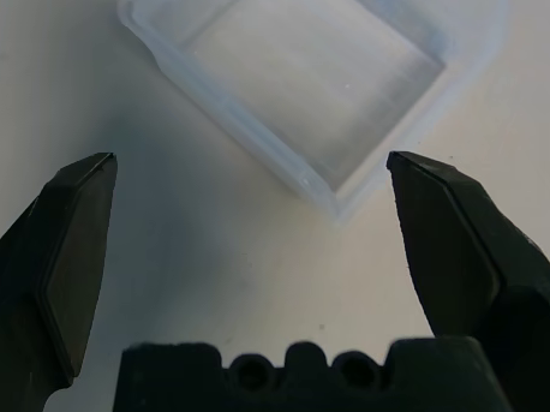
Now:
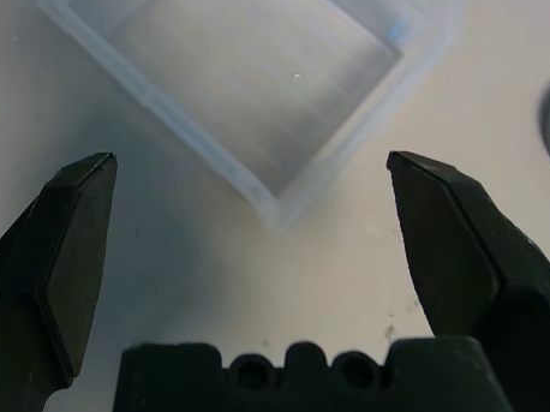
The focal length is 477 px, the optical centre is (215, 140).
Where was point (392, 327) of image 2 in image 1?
hidden
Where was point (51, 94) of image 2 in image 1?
[128, 100]
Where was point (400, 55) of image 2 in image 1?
[444, 67]
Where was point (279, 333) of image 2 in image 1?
[332, 316]
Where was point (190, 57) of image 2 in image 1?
[251, 68]
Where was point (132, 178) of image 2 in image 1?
[200, 175]
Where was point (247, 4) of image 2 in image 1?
[302, 21]
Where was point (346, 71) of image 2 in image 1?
[393, 82]
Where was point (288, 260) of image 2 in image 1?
[340, 250]
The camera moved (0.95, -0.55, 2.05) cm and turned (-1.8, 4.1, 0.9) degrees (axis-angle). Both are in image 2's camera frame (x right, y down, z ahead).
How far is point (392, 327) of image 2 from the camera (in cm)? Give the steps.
Same point in image 1: hidden, so can't triangulate
Estimated depth ≈ 15.1 cm
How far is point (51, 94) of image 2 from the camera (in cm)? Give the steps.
Same point in image 1: (128, 100)
Lens distortion: small
With the camera's turn undone = (128, 100) rotated by (1.8, -4.1, -0.9) degrees = (91, 86)
Parallax in x = 91 − 51 = 40 px
Pixels from centre = 91 − 215 = -124 px
Depth = (focal length × move right − pixels from centre × move ahead) / parallax = (477 × 0.95 − (-124) × 2.05) / 40 = (453.15 − (-254.2)) / 40 = 707.35 / 40 = 17.7 cm
